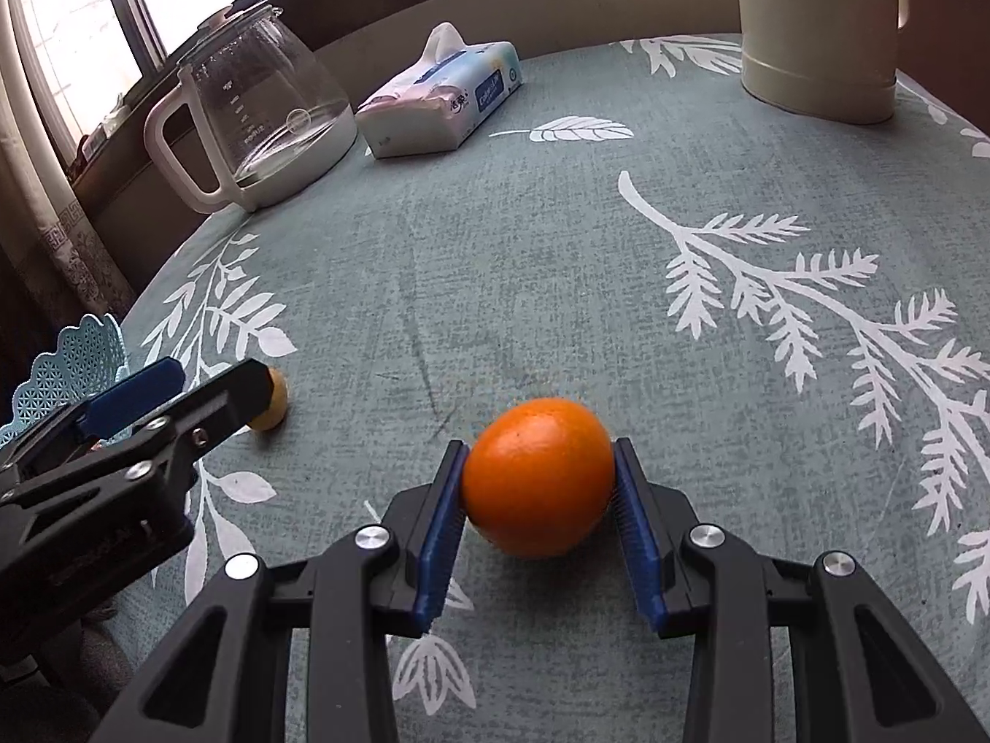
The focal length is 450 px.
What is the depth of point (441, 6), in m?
0.429
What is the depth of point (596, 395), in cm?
14.7
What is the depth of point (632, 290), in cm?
17.2
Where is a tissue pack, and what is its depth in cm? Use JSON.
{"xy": [435, 101], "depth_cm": 28.1}
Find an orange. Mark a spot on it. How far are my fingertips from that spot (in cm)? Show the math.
Where the fingertips would meet: pixel (543, 461), depth ~ 12.9 cm
Orange: pixel (537, 473), depth ~ 9.7 cm
Forward = object depth - fingertip depth = 9.7 - 12.9 = -3.2 cm
Right of the fingertips ~ -0.2 cm
Down from the fingertips ~ -0.6 cm
Straight-line distance = sqrt(forward**2 + right**2 + down**2) = sqrt((-3.2)**2 + (-0.2)**2 + (-0.6)**2) = 3.3 cm
